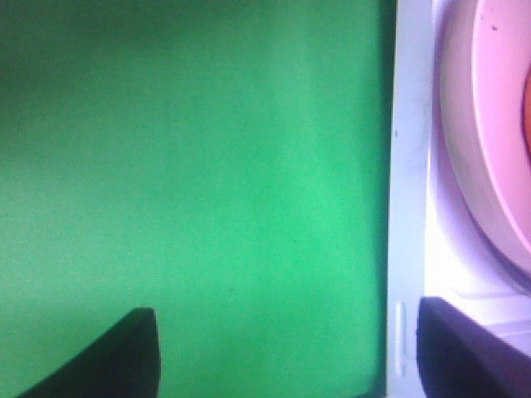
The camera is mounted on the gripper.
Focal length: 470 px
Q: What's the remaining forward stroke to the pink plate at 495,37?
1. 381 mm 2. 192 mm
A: 2. 192 mm
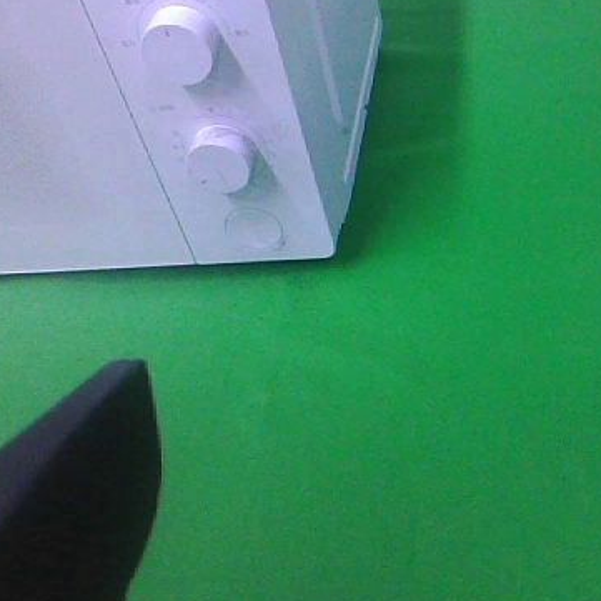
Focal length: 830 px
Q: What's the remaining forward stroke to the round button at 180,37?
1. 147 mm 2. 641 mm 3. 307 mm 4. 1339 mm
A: 3. 307 mm
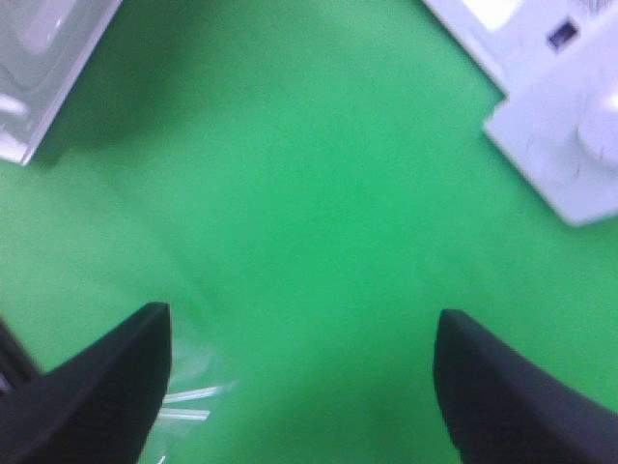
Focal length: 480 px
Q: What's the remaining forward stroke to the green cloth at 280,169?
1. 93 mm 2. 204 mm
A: 2. 204 mm
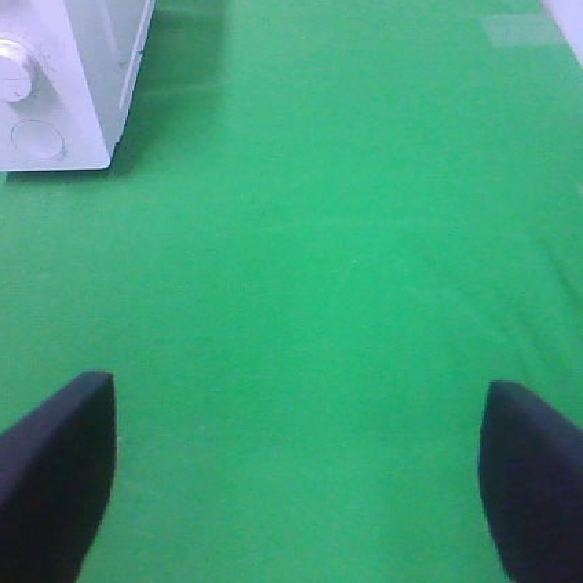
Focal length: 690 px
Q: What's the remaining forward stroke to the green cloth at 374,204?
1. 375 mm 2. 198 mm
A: 1. 375 mm
